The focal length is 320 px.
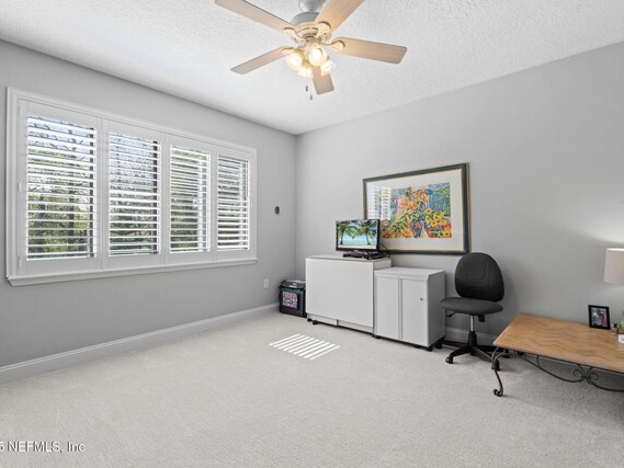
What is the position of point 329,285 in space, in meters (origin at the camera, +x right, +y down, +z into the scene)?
(0.22, 0.64, 3.98)

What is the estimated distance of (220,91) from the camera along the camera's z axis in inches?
136

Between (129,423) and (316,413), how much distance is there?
3.74ft

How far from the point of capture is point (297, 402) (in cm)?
219

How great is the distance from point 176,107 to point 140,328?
239cm

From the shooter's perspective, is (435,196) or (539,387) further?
(435,196)

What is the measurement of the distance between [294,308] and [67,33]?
11.8 feet

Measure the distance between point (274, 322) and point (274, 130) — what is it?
107 inches

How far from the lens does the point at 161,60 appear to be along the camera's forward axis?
9.24 ft

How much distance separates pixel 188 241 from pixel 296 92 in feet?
6.71

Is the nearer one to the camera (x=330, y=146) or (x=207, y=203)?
(x=207, y=203)

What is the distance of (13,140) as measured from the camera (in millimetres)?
2549

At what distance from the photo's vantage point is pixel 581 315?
2.73 metres

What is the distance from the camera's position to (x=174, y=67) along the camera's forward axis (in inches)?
115

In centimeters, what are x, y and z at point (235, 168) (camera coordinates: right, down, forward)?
(-100, -86, 420)

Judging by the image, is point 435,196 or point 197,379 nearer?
point 197,379

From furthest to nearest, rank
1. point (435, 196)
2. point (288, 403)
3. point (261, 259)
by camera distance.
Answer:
point (261, 259) > point (435, 196) > point (288, 403)

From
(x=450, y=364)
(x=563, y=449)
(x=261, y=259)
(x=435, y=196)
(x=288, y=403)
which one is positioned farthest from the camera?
(x=261, y=259)

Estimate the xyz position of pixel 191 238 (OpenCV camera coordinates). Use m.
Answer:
(-1.39, 0.05, 3.71)

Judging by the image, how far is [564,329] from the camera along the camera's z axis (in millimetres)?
2532

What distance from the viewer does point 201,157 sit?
381cm

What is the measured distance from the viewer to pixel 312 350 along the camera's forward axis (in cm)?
316

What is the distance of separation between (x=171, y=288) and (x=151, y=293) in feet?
0.68
